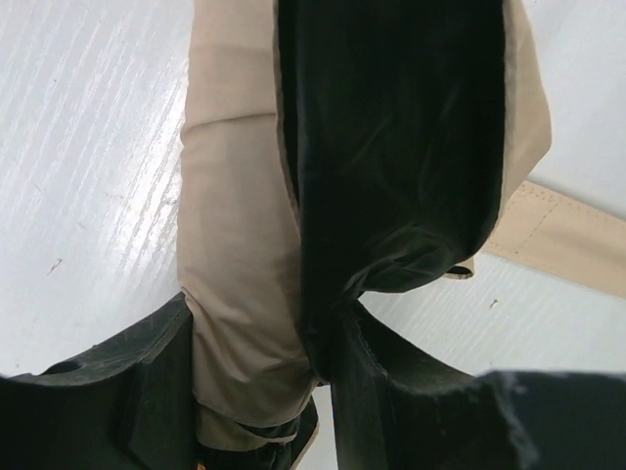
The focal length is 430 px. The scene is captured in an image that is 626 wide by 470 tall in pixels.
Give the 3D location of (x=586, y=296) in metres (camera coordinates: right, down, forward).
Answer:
(0.112, 0.025, 0.180)

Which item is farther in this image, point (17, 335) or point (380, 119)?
point (17, 335)

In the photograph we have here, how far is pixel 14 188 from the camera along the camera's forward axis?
0.14 m

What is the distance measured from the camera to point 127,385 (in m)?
0.07

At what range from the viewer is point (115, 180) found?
0.14 meters

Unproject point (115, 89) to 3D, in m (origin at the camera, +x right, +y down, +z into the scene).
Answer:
(-0.064, -0.047, 0.134)

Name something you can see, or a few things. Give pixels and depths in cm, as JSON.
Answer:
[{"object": "strap", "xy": [600, 255], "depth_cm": 17.5}]

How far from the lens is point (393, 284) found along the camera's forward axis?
0.407 feet

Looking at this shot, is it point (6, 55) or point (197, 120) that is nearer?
point (197, 120)

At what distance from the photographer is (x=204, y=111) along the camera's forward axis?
0.10 m

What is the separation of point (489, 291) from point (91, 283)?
154mm

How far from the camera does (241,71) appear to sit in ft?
0.31

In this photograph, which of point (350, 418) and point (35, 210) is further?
point (35, 210)

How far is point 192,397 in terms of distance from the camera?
0.11 meters

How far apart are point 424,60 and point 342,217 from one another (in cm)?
3.9

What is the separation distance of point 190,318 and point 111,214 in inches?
2.42

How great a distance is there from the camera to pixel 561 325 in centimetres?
18.2
